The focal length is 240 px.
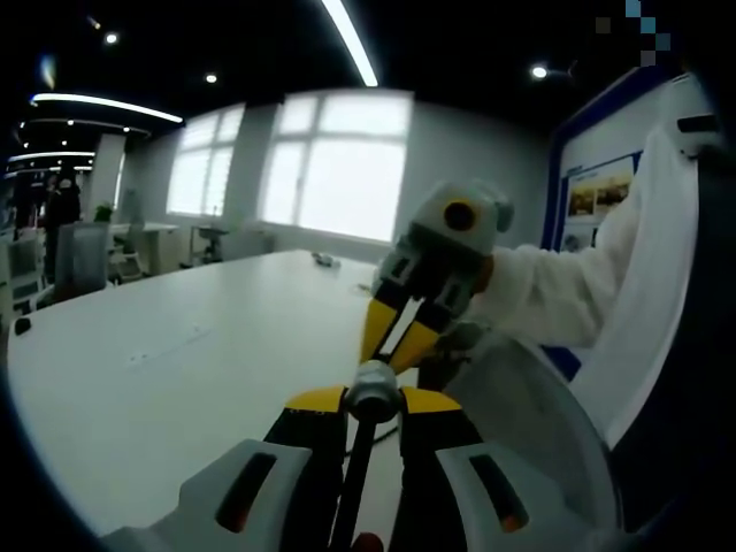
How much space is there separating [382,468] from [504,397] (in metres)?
0.215

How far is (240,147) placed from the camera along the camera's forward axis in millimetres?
2607

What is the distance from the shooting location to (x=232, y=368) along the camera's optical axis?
45.5 centimetres

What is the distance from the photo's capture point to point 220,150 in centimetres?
267.1

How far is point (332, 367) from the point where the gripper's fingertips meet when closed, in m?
0.484

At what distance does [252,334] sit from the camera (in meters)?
0.624

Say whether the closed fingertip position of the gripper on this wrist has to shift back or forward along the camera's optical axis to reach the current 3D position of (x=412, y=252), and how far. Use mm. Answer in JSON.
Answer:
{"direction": "forward", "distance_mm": 90}

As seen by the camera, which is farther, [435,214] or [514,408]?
[514,408]

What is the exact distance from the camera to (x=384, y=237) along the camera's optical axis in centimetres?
252.0

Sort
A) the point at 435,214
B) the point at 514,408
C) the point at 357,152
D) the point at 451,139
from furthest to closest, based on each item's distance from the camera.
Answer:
1. the point at 357,152
2. the point at 451,139
3. the point at 514,408
4. the point at 435,214

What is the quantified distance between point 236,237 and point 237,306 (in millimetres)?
937

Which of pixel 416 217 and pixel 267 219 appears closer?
pixel 416 217

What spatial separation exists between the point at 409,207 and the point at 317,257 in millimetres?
1141

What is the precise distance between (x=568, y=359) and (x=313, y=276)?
6.120ft

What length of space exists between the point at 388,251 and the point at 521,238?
143.3 centimetres

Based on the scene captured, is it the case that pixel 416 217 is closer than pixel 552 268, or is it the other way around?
pixel 416 217

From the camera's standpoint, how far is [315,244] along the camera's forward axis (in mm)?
2677

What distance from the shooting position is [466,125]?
6.803 ft

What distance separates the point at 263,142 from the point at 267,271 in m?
2.250

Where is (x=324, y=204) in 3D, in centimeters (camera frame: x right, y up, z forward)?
(-51.9, 81.2, 257.9)

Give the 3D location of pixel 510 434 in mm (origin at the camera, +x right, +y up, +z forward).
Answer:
(181, -205, 233)

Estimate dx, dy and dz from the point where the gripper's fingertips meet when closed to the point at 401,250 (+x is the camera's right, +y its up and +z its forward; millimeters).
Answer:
(22, 82, 91)

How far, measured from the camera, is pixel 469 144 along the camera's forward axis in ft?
6.931

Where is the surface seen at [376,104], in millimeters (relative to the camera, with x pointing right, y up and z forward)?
(53, 1946, 2235)

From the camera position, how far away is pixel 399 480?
0.274m

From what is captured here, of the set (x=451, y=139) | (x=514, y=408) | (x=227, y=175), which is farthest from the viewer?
(x=227, y=175)

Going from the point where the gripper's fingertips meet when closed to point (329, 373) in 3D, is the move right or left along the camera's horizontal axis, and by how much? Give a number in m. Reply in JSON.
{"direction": "left", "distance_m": 0.103}
